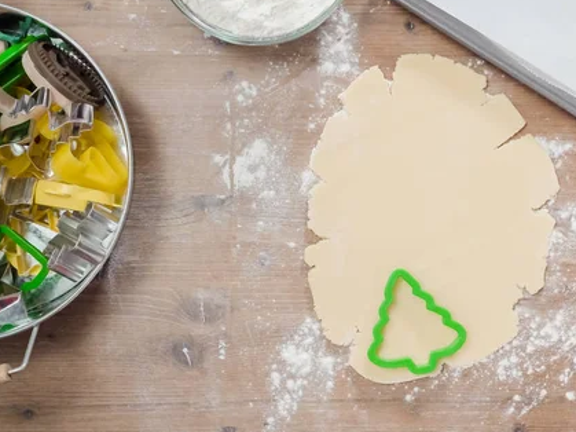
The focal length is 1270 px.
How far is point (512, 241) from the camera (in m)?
1.094
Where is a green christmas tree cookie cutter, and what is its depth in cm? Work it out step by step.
Pixel: (432, 308)
Opposite edges: (389, 277), (433, 372)
Apparent size = sqrt((433 - 389)**2 + (372 - 277)**2) = 105 px
True size ~ 8.9 cm
Distance from the camera = focal length * true size / apparent size = 1270 * 8.9 / 105 = 107.6 cm
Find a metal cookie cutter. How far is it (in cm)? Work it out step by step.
Pixel: (83, 241)
Opposite edges: (57, 271), (110, 208)
Apparent size = sqrt((110 - 57)**2 + (271 - 208)**2) = 82 px
True size ~ 6.8 cm
Distance from the camera = focal length * true size / apparent size = 1270 * 6.8 / 82 = 105.3 cm
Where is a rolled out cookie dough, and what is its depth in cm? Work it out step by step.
Pixel: (426, 212)
Opposite edges: (413, 377), (440, 58)
Apparent size = sqrt((440 - 413)**2 + (377 - 58)**2) = 320 px
True size ~ 27.8 cm
Distance from the camera = focal length * true size / apparent size = 1270 * 27.8 / 320 = 110.3 cm
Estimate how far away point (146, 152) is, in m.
1.111
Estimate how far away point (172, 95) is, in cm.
111.2
